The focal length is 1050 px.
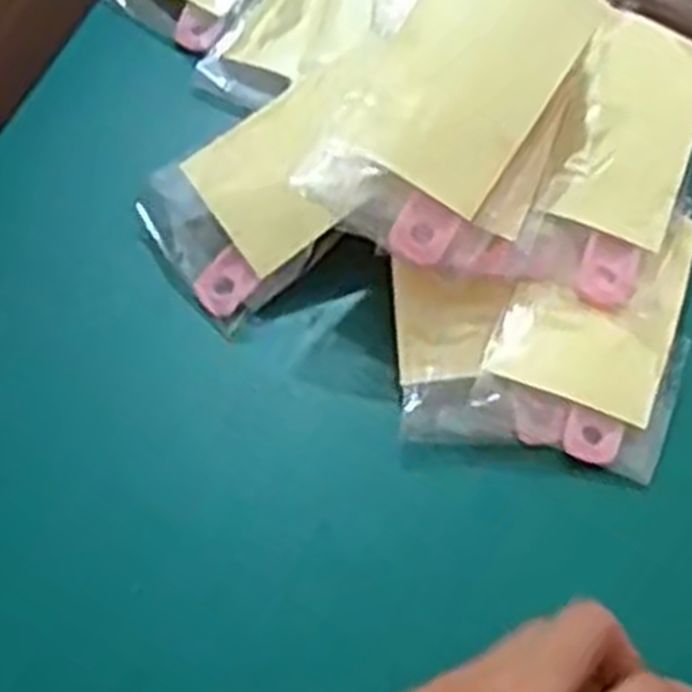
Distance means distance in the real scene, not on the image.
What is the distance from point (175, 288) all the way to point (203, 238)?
22 mm

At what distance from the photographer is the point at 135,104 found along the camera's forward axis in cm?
45.9

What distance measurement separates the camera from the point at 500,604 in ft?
1.178

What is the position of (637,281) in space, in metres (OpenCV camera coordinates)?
(0.105, -0.022, 0.390)

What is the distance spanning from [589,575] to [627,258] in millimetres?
115

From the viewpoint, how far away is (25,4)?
53.4cm

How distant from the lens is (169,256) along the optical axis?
0.417 m

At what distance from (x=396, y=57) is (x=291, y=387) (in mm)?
122

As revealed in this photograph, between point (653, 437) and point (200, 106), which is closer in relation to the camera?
point (653, 437)

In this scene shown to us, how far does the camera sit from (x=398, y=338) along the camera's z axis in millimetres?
394

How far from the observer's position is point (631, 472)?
374 mm

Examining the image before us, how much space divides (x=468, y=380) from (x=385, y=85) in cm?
10.8

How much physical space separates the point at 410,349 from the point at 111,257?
0.124 m

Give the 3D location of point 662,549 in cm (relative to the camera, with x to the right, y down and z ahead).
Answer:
(11.0, 7.1, 36.2)

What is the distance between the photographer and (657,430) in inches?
14.82

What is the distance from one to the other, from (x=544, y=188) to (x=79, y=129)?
0.645 feet

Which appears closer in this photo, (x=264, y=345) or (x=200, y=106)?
(x=264, y=345)

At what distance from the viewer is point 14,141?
1.475 ft

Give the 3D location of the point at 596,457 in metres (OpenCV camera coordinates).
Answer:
(0.089, 0.040, 0.375)

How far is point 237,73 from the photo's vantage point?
1.523 feet
